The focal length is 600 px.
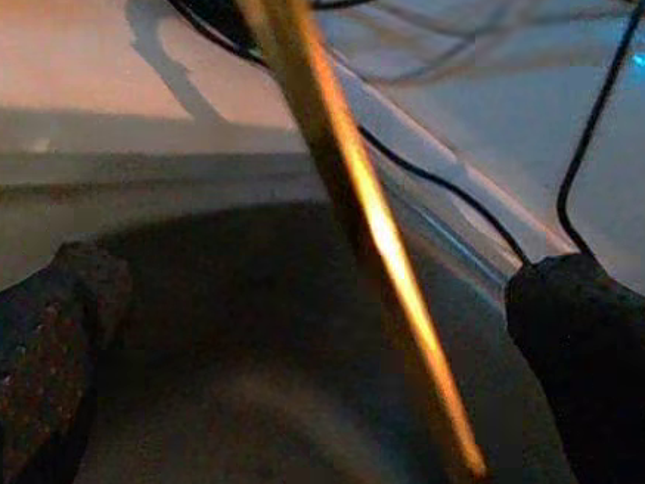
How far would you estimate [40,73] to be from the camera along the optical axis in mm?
275

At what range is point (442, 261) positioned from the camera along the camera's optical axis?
422 millimetres

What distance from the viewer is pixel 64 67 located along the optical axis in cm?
29.5

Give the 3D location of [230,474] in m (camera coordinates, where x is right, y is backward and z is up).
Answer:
(-0.059, -0.381, -0.150)

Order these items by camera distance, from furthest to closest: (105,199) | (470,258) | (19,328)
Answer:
1. (470,258)
2. (105,199)
3. (19,328)

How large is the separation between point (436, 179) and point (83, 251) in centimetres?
43.9

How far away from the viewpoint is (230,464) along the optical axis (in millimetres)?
385

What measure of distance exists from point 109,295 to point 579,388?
0.070 meters

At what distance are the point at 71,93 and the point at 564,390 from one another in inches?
10.38

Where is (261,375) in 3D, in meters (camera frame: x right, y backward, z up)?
(-0.044, -0.423, -0.095)

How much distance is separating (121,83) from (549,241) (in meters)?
0.340

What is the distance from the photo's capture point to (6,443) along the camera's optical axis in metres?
0.061

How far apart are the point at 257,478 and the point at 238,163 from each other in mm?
210

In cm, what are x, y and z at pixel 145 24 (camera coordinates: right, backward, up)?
(-12.9, -41.8, 15.9)

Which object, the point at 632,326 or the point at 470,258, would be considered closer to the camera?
the point at 632,326

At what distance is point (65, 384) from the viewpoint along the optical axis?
2.95 inches

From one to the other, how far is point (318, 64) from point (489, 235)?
439 millimetres

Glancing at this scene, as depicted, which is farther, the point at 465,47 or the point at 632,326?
the point at 465,47

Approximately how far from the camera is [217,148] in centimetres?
32.7

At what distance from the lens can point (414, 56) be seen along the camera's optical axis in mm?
502

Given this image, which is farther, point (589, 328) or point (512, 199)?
point (512, 199)

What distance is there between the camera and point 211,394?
0.394m

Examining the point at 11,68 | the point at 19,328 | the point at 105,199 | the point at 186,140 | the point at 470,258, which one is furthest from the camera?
the point at 470,258
